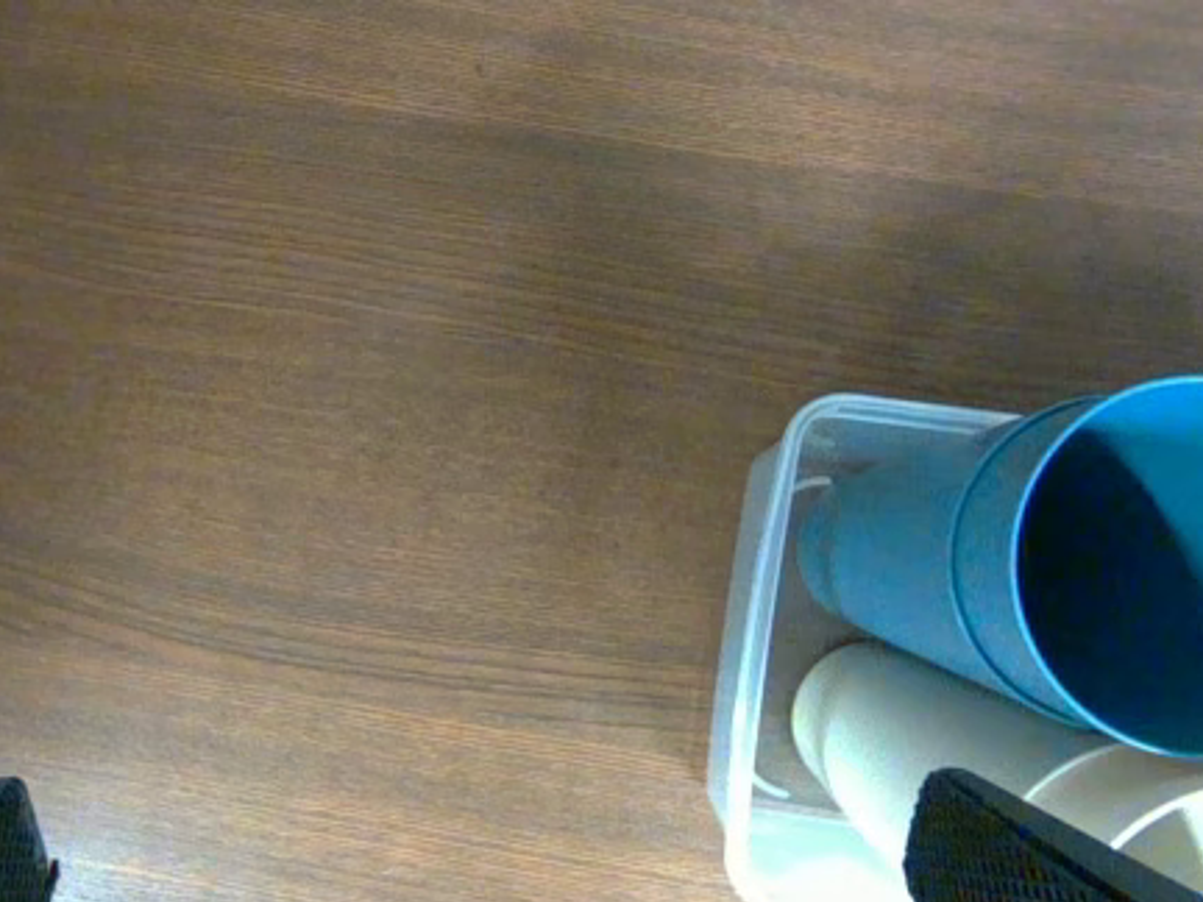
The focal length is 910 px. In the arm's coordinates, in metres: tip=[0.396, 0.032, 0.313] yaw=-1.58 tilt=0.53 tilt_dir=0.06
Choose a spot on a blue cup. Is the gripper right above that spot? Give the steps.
Blue cup: pixel (1112, 555)
Spot straight below the gripper: (513, 629)
Offset right in the picture ≈ 0.196 m
Offset up in the picture ≈ 0.034 m
Picture right, in the arm's axes = (cos(yaw), sin(yaw)) = (cos(-1.58), sin(-1.58)) = (-0.009, -1.000)
Picture up, in the arm's axes = (-sin(yaw), cos(yaw)) = (1.000, -0.009)
Move = offset right · picture right + offset up · picture up = 0.196 · (-0.009, -1.000) + 0.034 · (1.000, -0.009) = (0.032, -0.196) m
Goal = tip + move = (0.396, 0.032) + (0.032, -0.196) = (0.428, -0.164) m
Distance to move = √(0.032² + (-0.196)²) = 0.199 m
Lined up (within 0.02 m)? 0.199 ≥ 0.02, so no
